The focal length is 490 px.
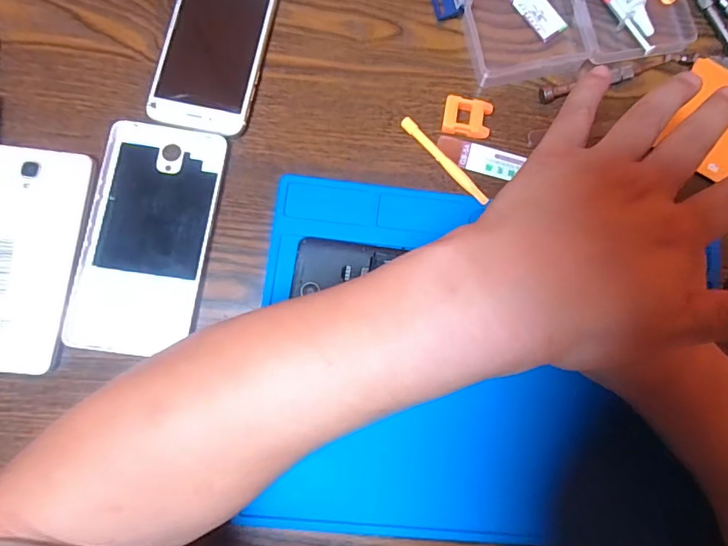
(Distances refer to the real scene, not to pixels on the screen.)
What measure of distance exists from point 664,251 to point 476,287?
0.286ft

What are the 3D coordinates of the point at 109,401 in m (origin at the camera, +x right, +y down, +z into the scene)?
(-0.107, 0.055, 0.231)

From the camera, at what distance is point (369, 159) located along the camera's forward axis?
0.35 meters

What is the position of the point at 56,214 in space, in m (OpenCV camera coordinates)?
(-0.195, -0.039, 0.347)

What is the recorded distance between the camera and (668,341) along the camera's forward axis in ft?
0.64

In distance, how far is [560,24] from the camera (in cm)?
34.6

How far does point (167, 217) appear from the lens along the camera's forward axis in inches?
13.93

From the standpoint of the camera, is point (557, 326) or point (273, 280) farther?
point (273, 280)

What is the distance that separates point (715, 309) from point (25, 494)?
298 millimetres

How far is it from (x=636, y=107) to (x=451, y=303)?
14.8 centimetres

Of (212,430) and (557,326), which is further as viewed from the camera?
(212,430)

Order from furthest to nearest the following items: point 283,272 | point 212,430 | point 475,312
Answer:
point 283,272
point 212,430
point 475,312

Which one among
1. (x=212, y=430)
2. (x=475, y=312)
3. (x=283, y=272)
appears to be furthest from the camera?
(x=283, y=272)

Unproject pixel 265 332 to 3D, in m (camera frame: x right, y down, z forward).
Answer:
(-0.040, 0.025, 0.216)

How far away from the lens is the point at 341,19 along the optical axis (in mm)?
361

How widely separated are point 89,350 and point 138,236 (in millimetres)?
78

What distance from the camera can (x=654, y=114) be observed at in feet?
0.73

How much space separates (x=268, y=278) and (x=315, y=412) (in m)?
0.16

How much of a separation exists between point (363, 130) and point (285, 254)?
10.5cm

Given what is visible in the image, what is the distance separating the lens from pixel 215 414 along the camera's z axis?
0.689ft

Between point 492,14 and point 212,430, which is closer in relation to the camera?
point 212,430

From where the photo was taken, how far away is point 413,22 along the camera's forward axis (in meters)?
0.36

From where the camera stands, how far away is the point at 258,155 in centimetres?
35.3
